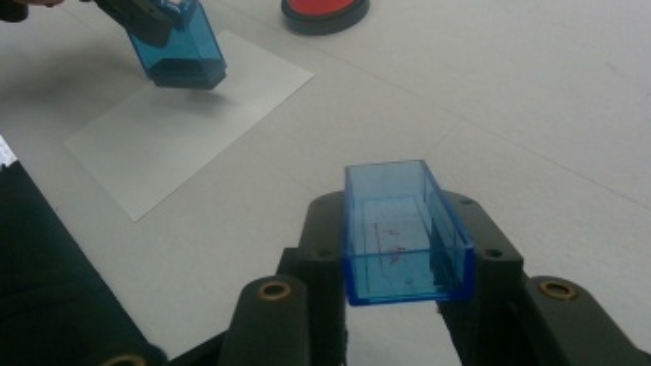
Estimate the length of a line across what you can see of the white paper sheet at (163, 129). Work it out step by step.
Physical size ≈ 14.4 cm
Endpoints: (100, 181), (262, 49)
Size in pixels = √((262 − 100)² + (181 − 49)²) = 209 px
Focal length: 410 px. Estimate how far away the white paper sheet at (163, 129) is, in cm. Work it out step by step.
Depth = focal length × physical size / size in pixels = 410 × 14.4 / 209 = 28.2 cm
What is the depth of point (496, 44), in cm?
27.0
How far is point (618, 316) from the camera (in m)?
0.17
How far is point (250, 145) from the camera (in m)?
0.25
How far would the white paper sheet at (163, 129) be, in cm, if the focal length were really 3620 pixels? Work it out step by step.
Depth = focal length × physical size / size in pixels = 3620 × 14.4 / 209 = 249.4 cm
